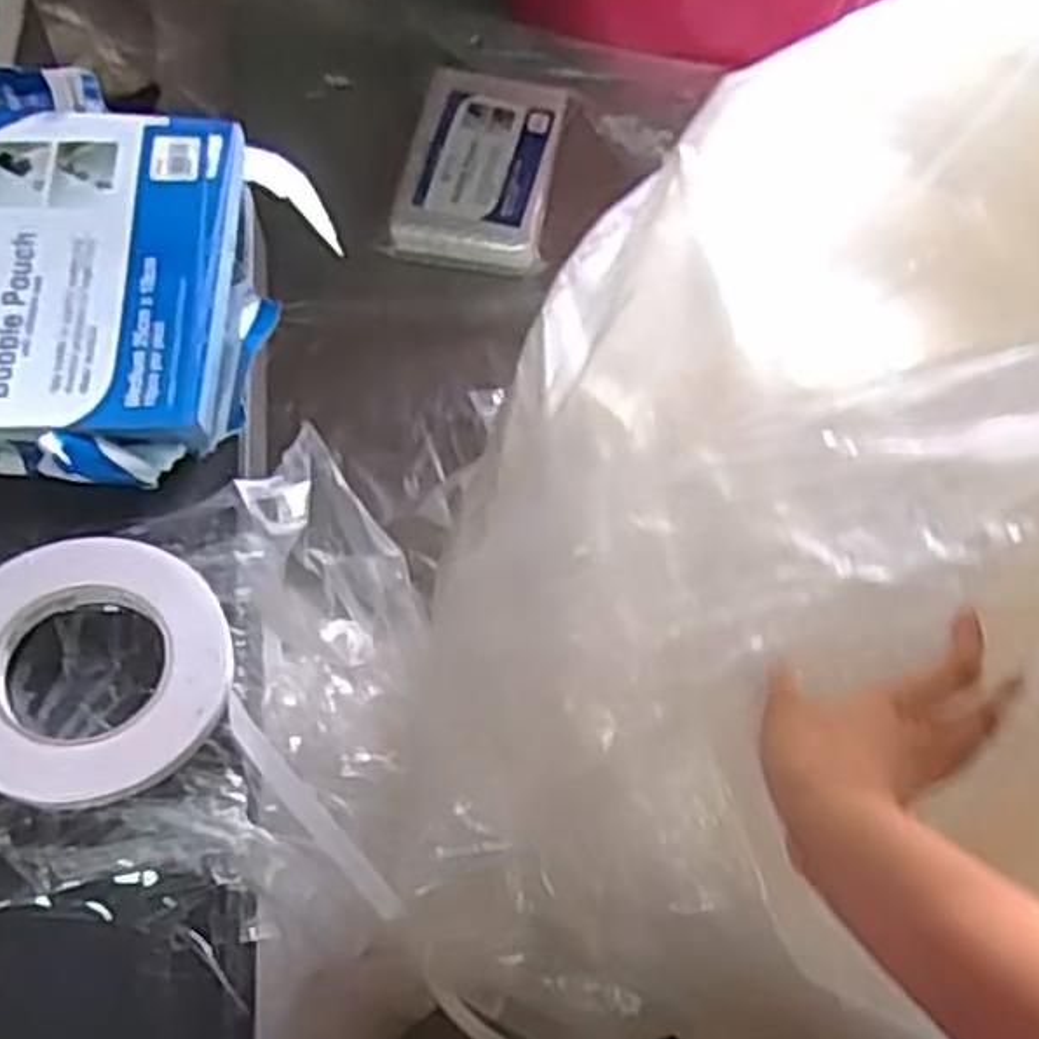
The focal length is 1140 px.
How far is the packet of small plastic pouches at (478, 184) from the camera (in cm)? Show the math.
Edges: (494, 77), (460, 266)
Actual size ≈ 26.3 cm
Apparent size = √((494 − 460)² + (266 − 77)²) = 192 px
Distance from the camera = focal length × actual size ÷ apparent size = 1140 × 26.3 ÷ 192 = 156.2 cm
